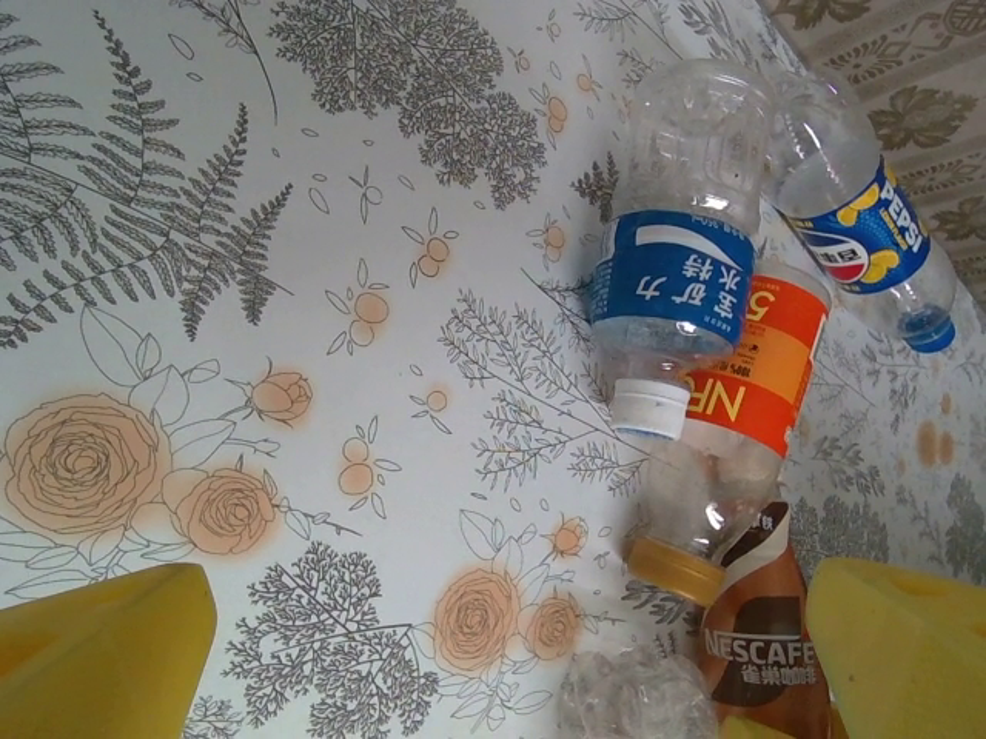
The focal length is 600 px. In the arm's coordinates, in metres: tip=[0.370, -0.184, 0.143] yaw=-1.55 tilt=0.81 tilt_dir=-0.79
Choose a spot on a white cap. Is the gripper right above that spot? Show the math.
White cap: pixel (644, 407)
Spot straight below the gripper: (273, 502)
Gap right in the picture ≈ 0.135 m
Gap up in the picture ≈ 0.029 m
Picture right, in the arm's axes = (cos(yaw), sin(yaw)) = (cos(-1.55), sin(-1.55)) = (0.021, -1.000)
Picture up, in the arm's axes = (-sin(yaw), cos(yaw)) = (1.000, 0.021)
Move = gap right · picture right + gap up · picture up = 0.135 · (0.021, -1.000) + 0.029 · (1.000, 0.021) = (0.032, -0.134) m
New position = tip + move = (0.370, -0.184) + (0.032, -0.134) = (0.402, -0.318) m
Distance to move = √(0.032² + (-0.134)²) = 0.138 m
Lined up (within 0.02 m)? 0.138 ≥ 0.02, so no
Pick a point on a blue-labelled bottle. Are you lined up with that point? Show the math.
Blue-labelled bottle: pixel (675, 268)
Spot straight below the gripper: (273, 502)
Gap right in the picture ≈ 0.137 m
Gap up in the picture ≈ 0.083 m
Picture right, in the arm's axes = (cos(yaw), sin(yaw)) = (cos(-1.55), sin(-1.55)) = (0.021, -1.000)
Picture up, in the arm's axes = (-sin(yaw), cos(yaw)) = (1.000, 0.021)
Move = gap right · picture right + gap up · picture up = 0.137 · (0.021, -1.000) + 0.083 · (1.000, 0.021) = (0.086, -0.135) m
New position = tip + move = (0.370, -0.184) + (0.086, -0.135) = (0.456, -0.319) m
Distance to move = √(0.086² + (-0.135)²) = 0.160 m
Lined up (within 0.02 m)? 0.160 ≥ 0.02, so no
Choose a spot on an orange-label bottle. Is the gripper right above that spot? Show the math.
Orange-label bottle: pixel (751, 393)
Spot straight below the gripper: (273, 502)
Gap right in the picture ≈ 0.186 m
Gap up in the picture ≈ 0.034 m
Picture right, in the arm's axes = (cos(yaw), sin(yaw)) = (cos(-1.55), sin(-1.55)) = (0.021, -1.000)
Picture up, in the arm's axes = (-sin(yaw), cos(yaw)) = (1.000, 0.021)
Move = gap right · picture right + gap up · picture up = 0.186 · (0.021, -1.000) + 0.034 · (1.000, 0.021) = (0.038, -0.185) m
New position = tip + move = (0.370, -0.184) + (0.038, -0.185) = (0.408, -0.369) m
Distance to move = √(0.038² + (-0.185)²) = 0.189 m
Lined up (within 0.02 m)? 0.189 ≥ 0.02, so no
